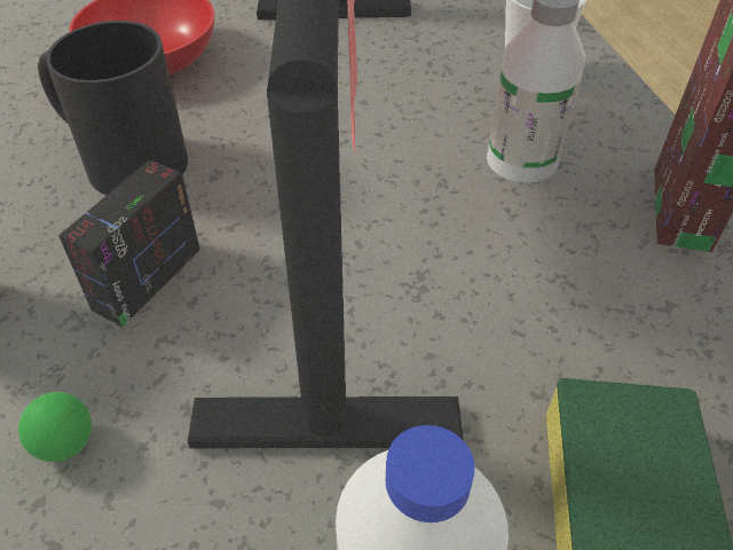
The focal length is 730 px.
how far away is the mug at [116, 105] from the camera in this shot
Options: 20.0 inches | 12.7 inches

20.0 inches

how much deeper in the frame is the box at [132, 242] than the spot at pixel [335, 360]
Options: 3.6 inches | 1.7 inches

3.6 inches

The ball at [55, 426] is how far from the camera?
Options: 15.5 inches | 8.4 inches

15.5 inches

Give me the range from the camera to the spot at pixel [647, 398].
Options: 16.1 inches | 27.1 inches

16.1 inches

